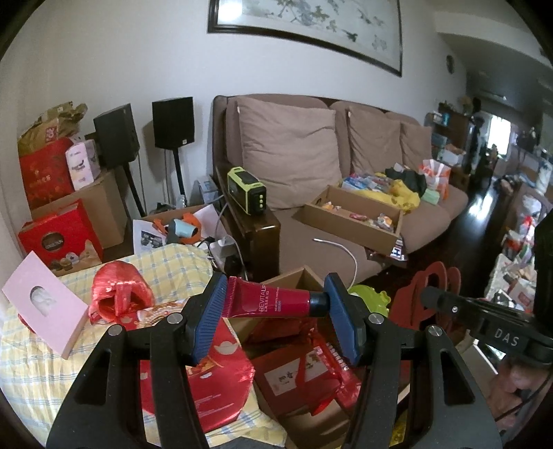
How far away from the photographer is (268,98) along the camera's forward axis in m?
0.929

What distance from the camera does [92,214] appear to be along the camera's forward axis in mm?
566

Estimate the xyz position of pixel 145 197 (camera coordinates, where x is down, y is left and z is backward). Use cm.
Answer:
(-13.9, 71.6, -101.9)

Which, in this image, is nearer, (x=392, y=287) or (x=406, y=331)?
(x=406, y=331)

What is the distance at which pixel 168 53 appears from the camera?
2.310 ft

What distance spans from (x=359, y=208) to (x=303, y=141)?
15.66 inches

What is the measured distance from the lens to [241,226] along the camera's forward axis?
55.6 centimetres

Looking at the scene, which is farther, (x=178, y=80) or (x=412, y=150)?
(x=412, y=150)

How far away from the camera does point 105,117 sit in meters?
0.519

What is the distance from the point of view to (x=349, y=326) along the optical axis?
0.245 feet

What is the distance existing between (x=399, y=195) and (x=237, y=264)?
2.798 ft

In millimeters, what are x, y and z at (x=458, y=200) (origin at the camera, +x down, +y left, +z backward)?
(-161, -1382, -1163)

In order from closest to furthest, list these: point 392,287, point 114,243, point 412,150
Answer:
1. point 114,243
2. point 392,287
3. point 412,150

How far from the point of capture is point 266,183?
2.884 feet

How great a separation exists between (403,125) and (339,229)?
1214mm

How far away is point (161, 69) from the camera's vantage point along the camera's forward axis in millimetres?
735

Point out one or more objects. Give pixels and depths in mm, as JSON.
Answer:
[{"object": "red cream tube", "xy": [273, 298], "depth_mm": 110}, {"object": "checked yellow cloth", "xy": [166, 262], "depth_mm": 385}, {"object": "small open cardboard box", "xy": [293, 279], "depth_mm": 520}, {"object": "brown sofa", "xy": [345, 166], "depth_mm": 1169}]

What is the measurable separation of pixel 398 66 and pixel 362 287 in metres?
1.955
